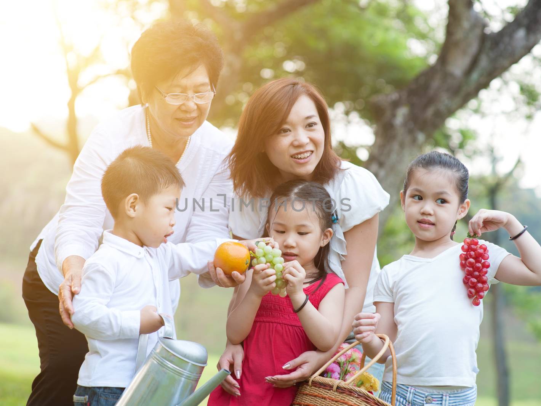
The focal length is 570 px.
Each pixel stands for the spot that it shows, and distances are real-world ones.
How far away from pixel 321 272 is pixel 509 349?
21.8 metres

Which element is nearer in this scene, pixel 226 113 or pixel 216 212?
pixel 216 212

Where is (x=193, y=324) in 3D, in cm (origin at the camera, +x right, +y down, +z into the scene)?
(-220, 350, 1638)

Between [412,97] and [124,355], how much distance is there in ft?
15.3

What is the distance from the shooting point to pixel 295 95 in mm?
2645

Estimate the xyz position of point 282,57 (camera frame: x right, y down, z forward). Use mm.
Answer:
(197, -2329, 9160)

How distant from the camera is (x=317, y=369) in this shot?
2329 millimetres

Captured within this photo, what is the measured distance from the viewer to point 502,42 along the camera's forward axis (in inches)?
222

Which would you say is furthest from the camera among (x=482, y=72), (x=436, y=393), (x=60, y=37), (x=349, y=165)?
(x=60, y=37)

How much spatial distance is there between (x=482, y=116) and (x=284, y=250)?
8587 mm

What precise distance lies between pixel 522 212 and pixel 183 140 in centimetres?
1502

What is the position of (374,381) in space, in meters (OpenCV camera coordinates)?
(0.39, 0.68, 2.18)

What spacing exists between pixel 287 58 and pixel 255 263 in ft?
24.3

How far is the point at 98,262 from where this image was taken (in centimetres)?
218

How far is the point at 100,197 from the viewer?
270 cm

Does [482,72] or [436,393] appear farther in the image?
[482,72]

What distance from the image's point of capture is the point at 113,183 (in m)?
2.35

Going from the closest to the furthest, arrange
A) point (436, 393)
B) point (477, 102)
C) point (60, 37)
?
1. point (436, 393)
2. point (60, 37)
3. point (477, 102)

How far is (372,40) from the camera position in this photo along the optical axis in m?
8.88

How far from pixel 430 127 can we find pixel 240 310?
170 inches

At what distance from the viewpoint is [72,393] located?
2764 mm

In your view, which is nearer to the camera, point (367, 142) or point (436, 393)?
point (436, 393)

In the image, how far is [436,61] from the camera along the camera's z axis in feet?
19.5
